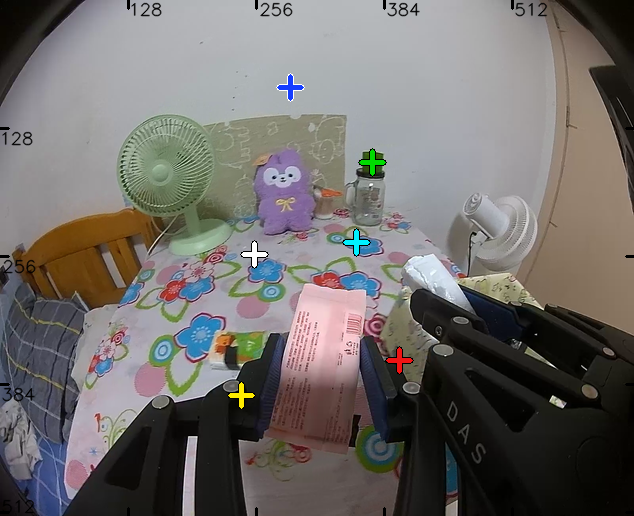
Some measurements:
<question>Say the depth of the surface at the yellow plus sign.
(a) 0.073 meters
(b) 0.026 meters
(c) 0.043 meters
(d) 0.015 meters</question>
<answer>a</answer>
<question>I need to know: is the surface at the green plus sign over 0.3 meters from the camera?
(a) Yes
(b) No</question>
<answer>a</answer>
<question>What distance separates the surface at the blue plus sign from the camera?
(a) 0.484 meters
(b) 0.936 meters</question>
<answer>a</answer>
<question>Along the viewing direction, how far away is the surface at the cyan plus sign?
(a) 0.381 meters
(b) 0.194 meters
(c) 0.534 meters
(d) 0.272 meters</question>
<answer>c</answer>
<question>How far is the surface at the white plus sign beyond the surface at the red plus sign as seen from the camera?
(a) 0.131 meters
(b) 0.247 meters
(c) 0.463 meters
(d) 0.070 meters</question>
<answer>b</answer>
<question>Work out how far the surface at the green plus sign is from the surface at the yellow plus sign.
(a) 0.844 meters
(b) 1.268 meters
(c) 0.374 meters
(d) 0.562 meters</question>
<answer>d</answer>
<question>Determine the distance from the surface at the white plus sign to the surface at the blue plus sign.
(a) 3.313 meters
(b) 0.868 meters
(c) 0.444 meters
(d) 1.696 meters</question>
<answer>c</answer>
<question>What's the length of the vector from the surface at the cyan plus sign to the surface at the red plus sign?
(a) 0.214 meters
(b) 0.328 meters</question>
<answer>b</answer>
